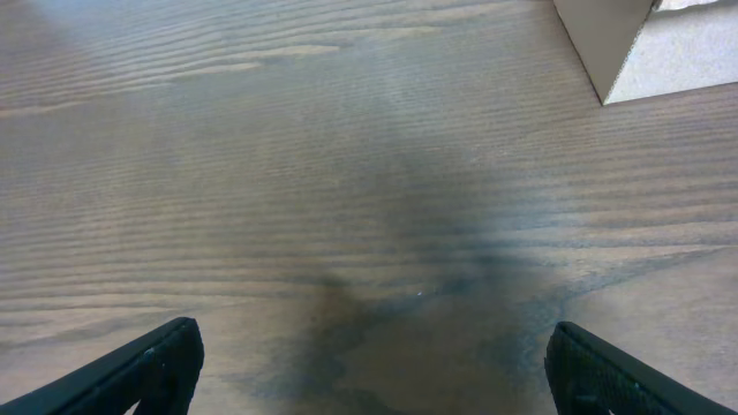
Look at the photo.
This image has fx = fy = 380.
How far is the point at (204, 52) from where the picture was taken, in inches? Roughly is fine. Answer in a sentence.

The distance from the camera to the point at (204, 52) is 15 inches.

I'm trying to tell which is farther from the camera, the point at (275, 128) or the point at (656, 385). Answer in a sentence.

When the point at (275, 128) and the point at (656, 385) are compared by camera distance, the farther is the point at (275, 128).

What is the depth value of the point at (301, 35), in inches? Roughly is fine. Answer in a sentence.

In this image, the depth of the point at (301, 35) is roughly 14 inches.

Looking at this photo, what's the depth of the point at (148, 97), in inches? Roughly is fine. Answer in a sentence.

In this image, the depth of the point at (148, 97) is roughly 14 inches.

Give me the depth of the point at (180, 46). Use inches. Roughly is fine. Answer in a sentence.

The point at (180, 46) lies at roughly 16 inches from the camera.

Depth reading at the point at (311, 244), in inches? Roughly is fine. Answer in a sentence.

Judging by eye, the point at (311, 244) is 9 inches from the camera.

